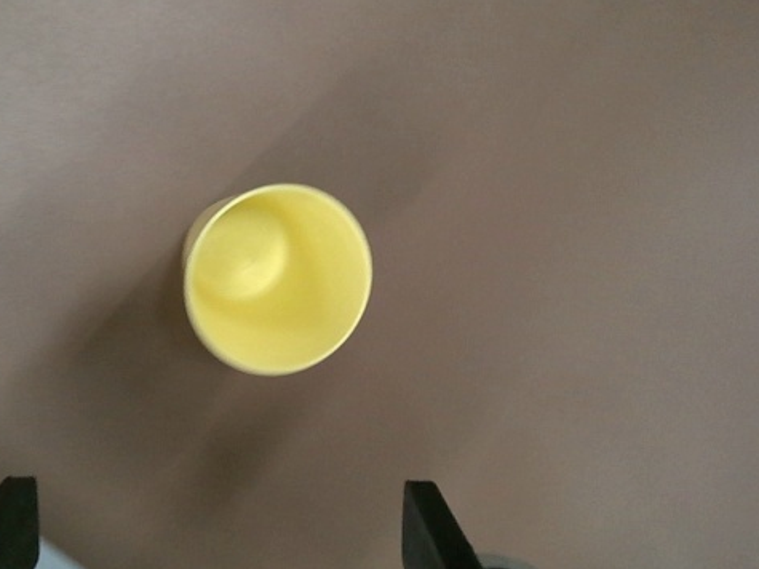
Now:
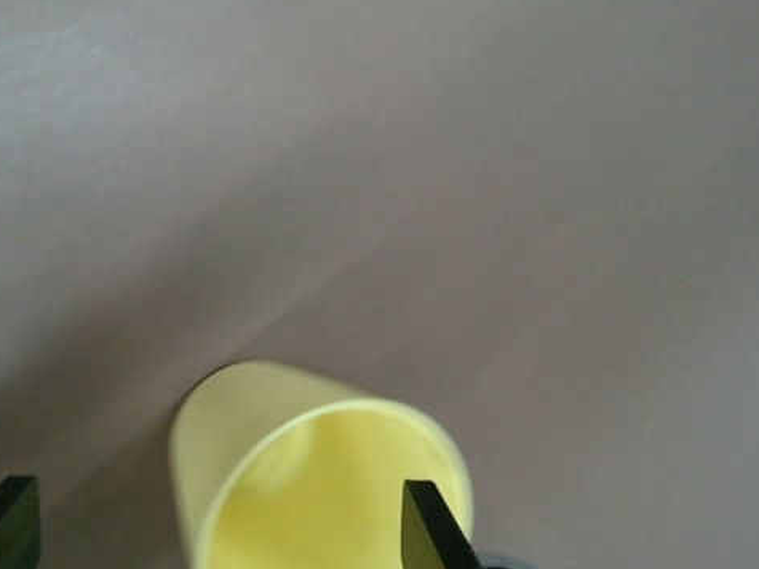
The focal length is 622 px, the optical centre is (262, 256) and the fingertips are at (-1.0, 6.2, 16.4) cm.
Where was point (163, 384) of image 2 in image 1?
[175, 220]
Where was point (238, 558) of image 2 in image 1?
[237, 328]
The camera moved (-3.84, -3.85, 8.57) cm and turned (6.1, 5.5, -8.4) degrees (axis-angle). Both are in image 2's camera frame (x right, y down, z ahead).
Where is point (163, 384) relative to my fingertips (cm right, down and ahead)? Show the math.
Match in image 1: (175, 220)
Lens distortion: small
Without the rotation = (175, 220) rotated by (-6.1, -5.5, 8.4) degrees = (115, 269)
Shift in y = 269 - 384 = -115 px
Pixels from centre = 269 - 256 = 13 px
Depth = (focal length × move down - pixels from centre × move ahead) / shift = (622 × (-3.85) - 13 × 8.57) / (-115) = (-2394.7 - 111.41) / (-115) = -2506.11 / (-115) = 21.8 cm
Right of the camera = (x - centre x) × depth / focal length = (163 - 262) × 21.8 / 622 = -3.5 cm
Down from the camera = (y - centre y) × depth / focal length = (384 - 256) × 21.8 / 622 = 4.5 cm
Offset = (right, down, depth) - fingertips = (-3.5, 4.5, 21.8) - (-1.0, 6.2, 16.4) = (-2.5, -1.7, 5.4) cm
Would the fingertips close on that exact spot? no
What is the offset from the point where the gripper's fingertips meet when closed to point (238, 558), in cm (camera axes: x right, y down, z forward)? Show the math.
Match in image 1: (237, 328)
Lens distortion: small
Without the rotation = (237, 328) rotated by (-6.1, -5.5, 8.4) degrees = (160, 388)
Shift in y = 388 - 558 = -170 px
Pixels from centre = 388 - 256 = 132 px
Depth = (focal length × move down - pixels from centre × move ahead) / shift = (622 × (-3.85) - 132 × 8.57) / (-170) = (-2394.7 - 1131.24) / (-170) = -3525.94 / (-170) = 20.7 cm
Right of the camera = (x - centre x) × depth / focal length = (238 - 262) × 20.7 / 622 = -0.8 cm
Down from the camera = (y - centre y) × depth / focal length = (558 - 256) × 20.7 / 622 = 10.1 cm
Offset = (right, down, depth) - fingertips = (-0.8, 10.1, 20.7) - (-1.0, 6.2, 16.4) = (0.2, 3.9, 4.3) cm
Would the fingertips close on that exact spot? no
